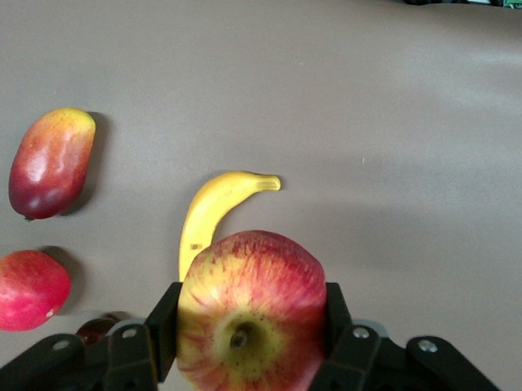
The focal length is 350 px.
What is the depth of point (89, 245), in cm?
39.4
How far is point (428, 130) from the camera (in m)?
0.40
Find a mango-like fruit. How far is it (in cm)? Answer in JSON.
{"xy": [50, 162], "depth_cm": 33.7}
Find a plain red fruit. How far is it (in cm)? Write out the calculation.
Position in the image: (22, 289)
Edges: (27, 250), (27, 330)
Apparent size = 330 - 250 = 80 px
Real size ≈ 7.8 cm
Distance = focal length · real size / apparent size = 350 · 7.8 / 80 = 34.1 cm
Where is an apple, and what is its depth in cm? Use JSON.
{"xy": [251, 310], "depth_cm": 13.3}
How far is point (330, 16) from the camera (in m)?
0.39
